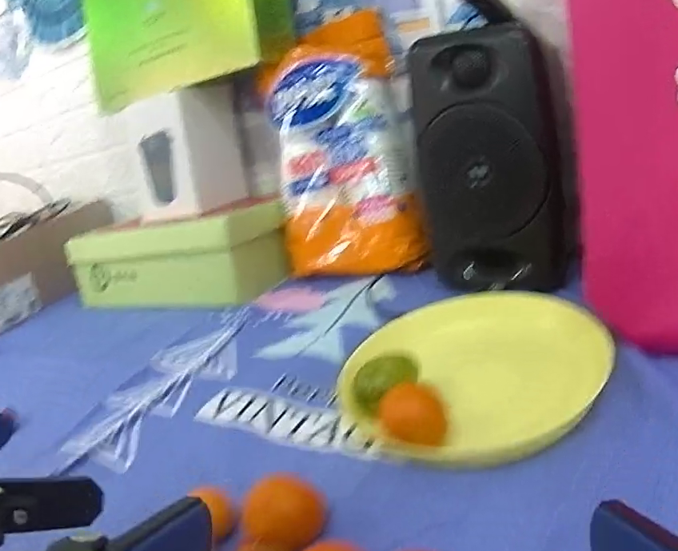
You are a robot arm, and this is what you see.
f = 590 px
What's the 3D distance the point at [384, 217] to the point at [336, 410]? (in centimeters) 24.4cm
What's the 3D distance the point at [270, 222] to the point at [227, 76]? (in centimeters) 18.1cm
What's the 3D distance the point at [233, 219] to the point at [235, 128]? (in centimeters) 17.9cm
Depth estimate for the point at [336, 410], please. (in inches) 15.9in
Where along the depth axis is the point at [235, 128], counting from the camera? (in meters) 0.719m
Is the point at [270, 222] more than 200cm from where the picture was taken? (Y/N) N
